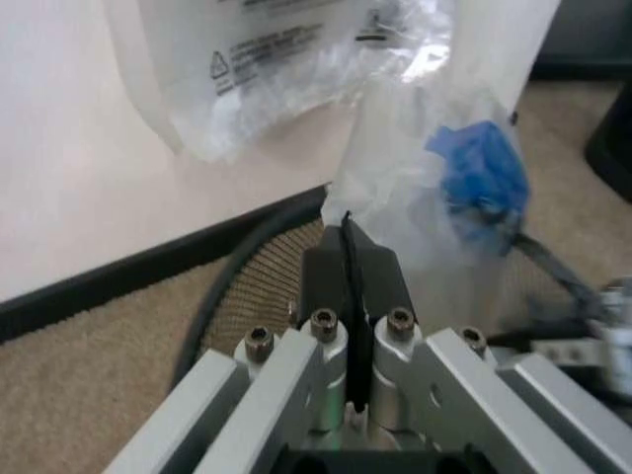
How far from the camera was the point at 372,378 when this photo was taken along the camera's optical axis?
0.093 m

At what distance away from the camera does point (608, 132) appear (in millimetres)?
645

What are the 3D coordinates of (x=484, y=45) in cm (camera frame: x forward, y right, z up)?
(52.2, 27.8, 23.7)

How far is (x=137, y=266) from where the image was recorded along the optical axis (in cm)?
43.6

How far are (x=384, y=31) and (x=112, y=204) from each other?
356 millimetres

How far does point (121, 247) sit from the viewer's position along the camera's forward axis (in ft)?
1.367

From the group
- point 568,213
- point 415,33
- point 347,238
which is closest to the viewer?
point 347,238

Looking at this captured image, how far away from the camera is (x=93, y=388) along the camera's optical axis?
1.270ft

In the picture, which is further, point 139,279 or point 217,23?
point 139,279

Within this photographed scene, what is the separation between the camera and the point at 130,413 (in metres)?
0.377

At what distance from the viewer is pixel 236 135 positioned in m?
0.296

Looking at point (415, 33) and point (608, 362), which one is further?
point (415, 33)

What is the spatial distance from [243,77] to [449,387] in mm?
283

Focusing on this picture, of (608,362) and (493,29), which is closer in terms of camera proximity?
(608,362)

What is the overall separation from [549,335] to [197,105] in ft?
0.903

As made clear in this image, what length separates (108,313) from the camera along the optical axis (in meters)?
0.438

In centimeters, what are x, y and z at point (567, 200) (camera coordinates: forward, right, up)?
(62.4, 49.5, 5.7)

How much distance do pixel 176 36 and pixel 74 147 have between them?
175mm

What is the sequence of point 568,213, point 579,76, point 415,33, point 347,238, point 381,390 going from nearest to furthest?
point 381,390 → point 347,238 → point 415,33 → point 568,213 → point 579,76

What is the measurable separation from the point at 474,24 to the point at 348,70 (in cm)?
25.1

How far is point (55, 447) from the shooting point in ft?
1.157

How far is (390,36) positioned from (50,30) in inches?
13.18

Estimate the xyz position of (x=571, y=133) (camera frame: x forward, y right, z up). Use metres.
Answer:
(0.752, 0.605, 0.187)
